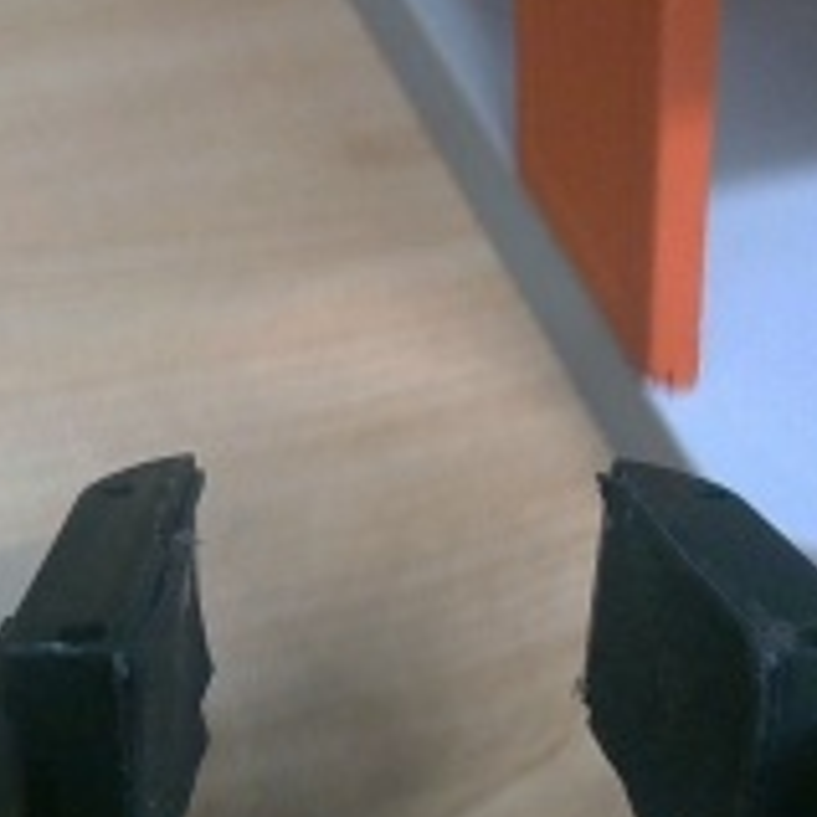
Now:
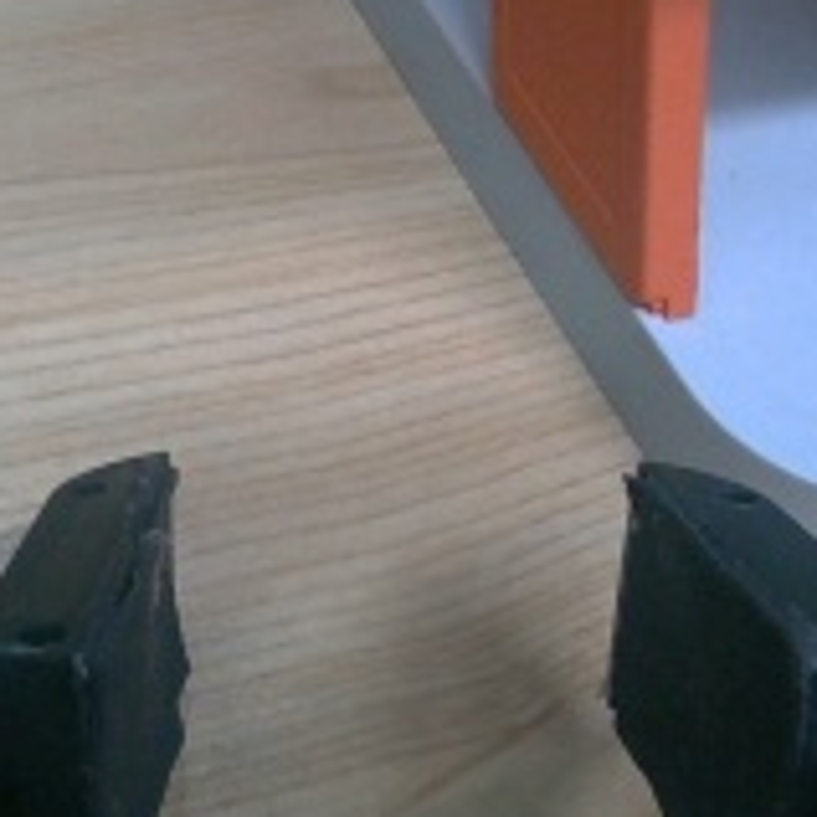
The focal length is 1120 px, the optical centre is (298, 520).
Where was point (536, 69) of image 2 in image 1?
[557, 154]
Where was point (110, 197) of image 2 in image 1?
[165, 263]
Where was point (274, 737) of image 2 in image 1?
[313, 768]
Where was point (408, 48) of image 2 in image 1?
[440, 116]
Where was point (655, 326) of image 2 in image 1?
[661, 397]
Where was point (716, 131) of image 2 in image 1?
[726, 196]
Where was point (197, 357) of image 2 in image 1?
[245, 417]
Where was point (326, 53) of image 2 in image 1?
[363, 118]
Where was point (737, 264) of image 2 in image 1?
[740, 329]
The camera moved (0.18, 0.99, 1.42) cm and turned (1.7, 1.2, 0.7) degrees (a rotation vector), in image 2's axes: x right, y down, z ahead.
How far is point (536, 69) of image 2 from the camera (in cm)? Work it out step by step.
Same point in image 1: (557, 154)
Lens distortion: small
With the camera's turn undone = (557, 154) rotated by (-1.7, -1.2, -0.7) degrees = (526, 189)
Disparity in y = 189 - 69 = 120 px
Pixels from centre = 189 - 520 = -331 px
Depth = (focal length * move down - pixels from centre * move ahead) / disparity = (1120 * 0.99 - (-331) * 1.42) / 120 = (1108.8 - (-470.02)) / 120 = 1578.82 / 120 = 13.2 cm
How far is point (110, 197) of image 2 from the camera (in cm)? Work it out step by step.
Same point in image 1: (165, 263)
Lens distortion: small
With the camera's turn undone = (165, 263) rotated by (-1.7, -1.2, -0.7) degrees = (139, 299)
Disparity in y = 299 - 197 = 102 px
Pixels from centre = 299 - 520 = -221 px
Depth = (focal length * move down - pixels from centre * move ahead) / disparity = (1120 * 0.99 - (-221) * 1.42) / 102 = (1108.8 - (-313.82)) / 102 = 1422.62 / 102 = 13.9 cm
